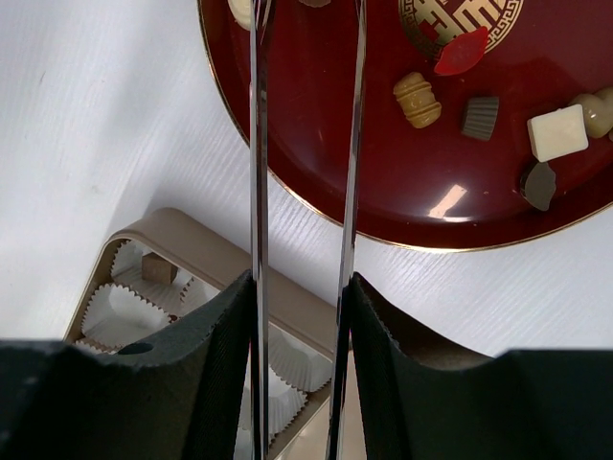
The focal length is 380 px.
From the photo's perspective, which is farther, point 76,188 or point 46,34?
point 76,188

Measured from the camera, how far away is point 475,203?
25.0 centimetres

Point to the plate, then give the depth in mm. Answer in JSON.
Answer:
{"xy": [383, 182], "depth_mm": 253}

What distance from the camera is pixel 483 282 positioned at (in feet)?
0.896

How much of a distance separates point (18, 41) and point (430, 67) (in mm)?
278

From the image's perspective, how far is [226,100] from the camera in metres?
0.227

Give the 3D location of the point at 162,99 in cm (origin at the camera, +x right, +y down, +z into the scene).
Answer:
(-10.1, -9.0, 25.8)

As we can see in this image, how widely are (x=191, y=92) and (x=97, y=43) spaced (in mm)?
71

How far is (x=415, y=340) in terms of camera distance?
0.081 metres

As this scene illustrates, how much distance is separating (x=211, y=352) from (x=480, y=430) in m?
0.054

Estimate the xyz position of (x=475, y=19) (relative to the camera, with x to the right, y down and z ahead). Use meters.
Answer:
(0.097, -0.122, 0.216)

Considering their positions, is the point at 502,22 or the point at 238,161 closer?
the point at 502,22

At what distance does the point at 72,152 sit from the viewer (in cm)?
28.0

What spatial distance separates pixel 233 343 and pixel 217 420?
2.0cm

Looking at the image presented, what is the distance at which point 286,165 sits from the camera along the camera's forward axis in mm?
250

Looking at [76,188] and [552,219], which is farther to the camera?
[76,188]

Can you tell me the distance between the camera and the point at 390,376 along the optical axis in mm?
66

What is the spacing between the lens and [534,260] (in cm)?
26.2
